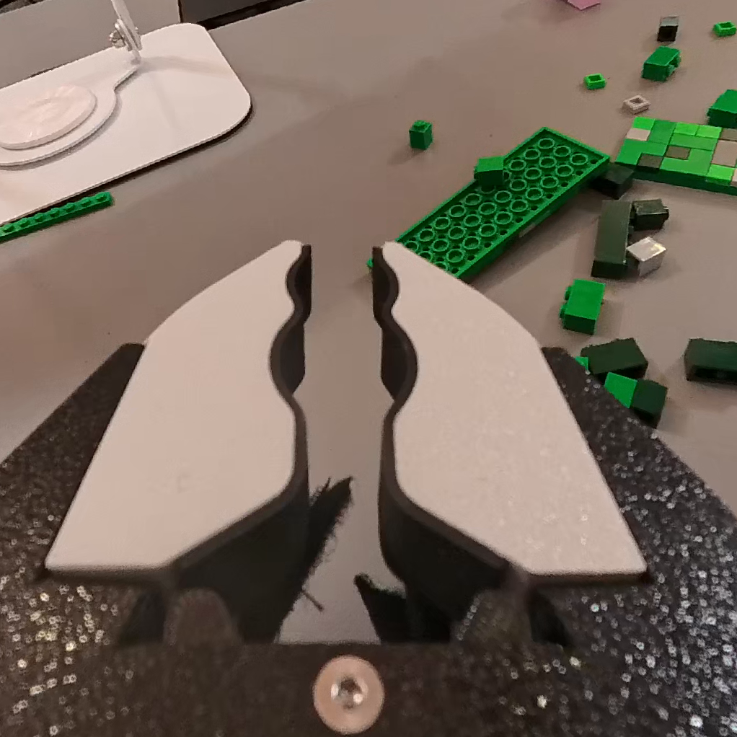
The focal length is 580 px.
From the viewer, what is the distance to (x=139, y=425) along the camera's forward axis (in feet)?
0.265

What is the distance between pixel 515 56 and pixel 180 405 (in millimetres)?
289

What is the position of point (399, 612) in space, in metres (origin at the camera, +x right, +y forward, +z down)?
(0.007, 0.158, 0.060)

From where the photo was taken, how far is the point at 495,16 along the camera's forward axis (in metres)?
0.319

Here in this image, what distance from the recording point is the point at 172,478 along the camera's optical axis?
0.244 ft

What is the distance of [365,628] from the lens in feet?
0.515

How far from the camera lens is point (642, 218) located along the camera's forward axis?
0.208 meters

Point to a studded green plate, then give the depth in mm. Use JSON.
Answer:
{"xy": [505, 202], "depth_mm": 218}

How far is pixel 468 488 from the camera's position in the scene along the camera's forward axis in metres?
0.075

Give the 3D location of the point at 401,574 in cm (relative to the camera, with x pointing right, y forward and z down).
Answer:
(0.4, 8.2, 2.6)

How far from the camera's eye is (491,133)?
25.9cm

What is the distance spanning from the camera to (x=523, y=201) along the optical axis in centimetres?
21.5
